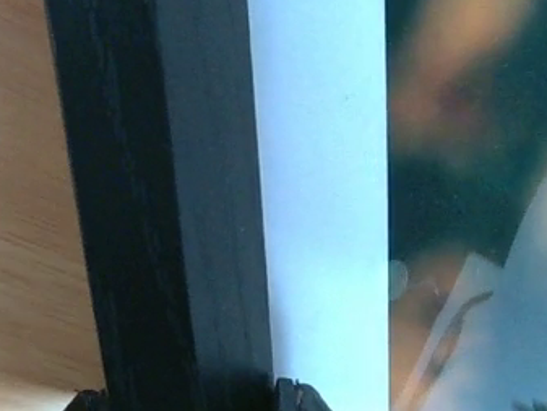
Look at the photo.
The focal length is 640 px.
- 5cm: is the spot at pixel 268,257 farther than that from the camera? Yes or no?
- yes
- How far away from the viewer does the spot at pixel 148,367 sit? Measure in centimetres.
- 7.2cm
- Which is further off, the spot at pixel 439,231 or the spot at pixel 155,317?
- the spot at pixel 439,231
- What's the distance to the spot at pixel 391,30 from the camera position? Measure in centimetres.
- 9.4cm
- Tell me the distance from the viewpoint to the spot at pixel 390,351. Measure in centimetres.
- 10.9cm
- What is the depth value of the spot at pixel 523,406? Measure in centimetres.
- 12.2cm
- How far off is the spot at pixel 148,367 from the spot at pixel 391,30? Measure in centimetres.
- 5.8cm
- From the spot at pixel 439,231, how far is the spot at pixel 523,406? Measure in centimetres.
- 4.1cm
